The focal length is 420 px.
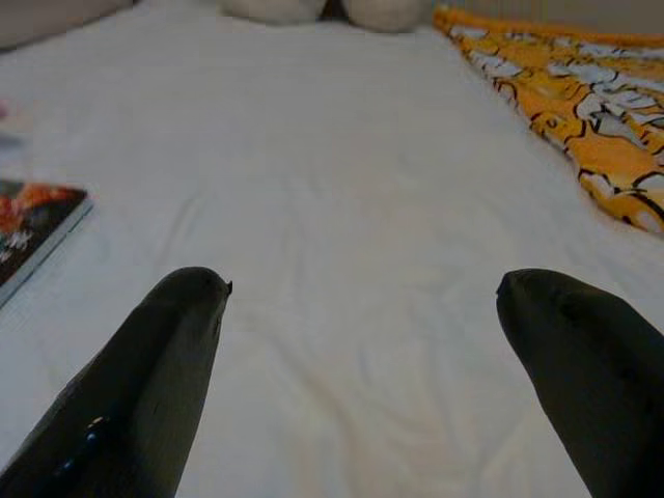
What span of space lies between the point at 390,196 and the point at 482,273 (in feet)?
0.42

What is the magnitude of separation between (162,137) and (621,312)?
0.49 m

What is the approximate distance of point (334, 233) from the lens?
37.5 centimetres

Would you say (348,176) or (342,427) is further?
(348,176)

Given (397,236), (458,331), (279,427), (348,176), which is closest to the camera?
(279,427)

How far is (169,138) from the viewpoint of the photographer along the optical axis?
18.86 inches

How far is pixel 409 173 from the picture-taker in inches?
18.88

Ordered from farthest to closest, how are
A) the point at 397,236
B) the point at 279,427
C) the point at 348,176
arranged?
the point at 348,176
the point at 397,236
the point at 279,427

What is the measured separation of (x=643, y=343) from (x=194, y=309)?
0.08m

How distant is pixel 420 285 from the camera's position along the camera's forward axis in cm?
33.2

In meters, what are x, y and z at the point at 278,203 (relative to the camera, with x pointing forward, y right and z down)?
(0.401, -0.051, -0.040)

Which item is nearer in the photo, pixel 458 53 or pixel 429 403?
pixel 429 403

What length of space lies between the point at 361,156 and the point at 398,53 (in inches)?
18.31

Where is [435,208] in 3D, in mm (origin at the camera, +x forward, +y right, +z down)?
(428, 104, -38)

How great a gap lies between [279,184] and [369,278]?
156mm

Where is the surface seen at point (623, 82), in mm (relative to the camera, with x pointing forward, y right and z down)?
(815, 562, -316)

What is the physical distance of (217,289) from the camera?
9.6cm

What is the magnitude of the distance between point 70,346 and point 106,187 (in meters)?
0.18

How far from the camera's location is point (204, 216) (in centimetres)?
37.3

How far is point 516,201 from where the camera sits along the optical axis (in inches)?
17.90

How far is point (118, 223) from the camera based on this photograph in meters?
0.35

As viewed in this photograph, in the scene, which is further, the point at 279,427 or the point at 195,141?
the point at 195,141

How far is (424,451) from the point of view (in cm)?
23.1
